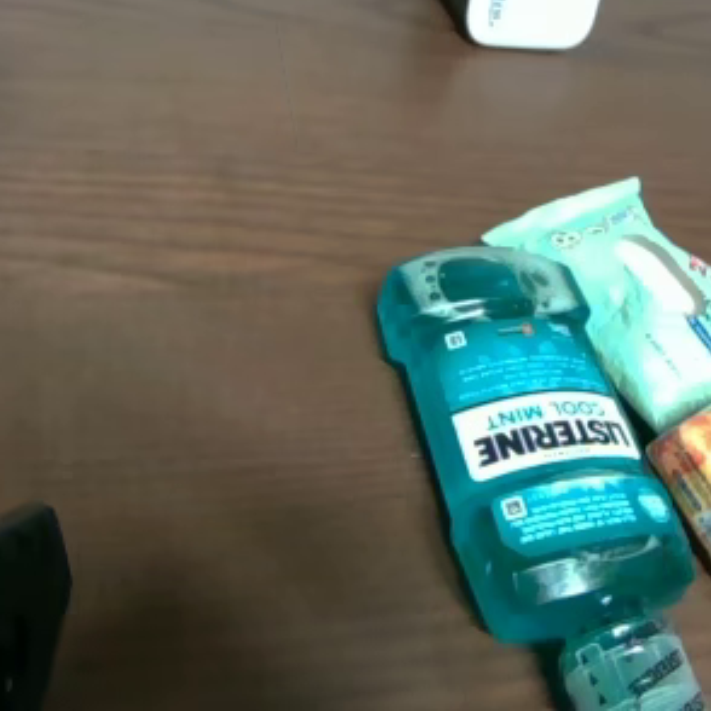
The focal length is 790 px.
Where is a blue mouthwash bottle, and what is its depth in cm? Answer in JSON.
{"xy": [567, 530], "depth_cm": 21.1}
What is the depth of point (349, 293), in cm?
31.3
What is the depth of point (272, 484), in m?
0.246
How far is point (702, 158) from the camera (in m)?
0.448
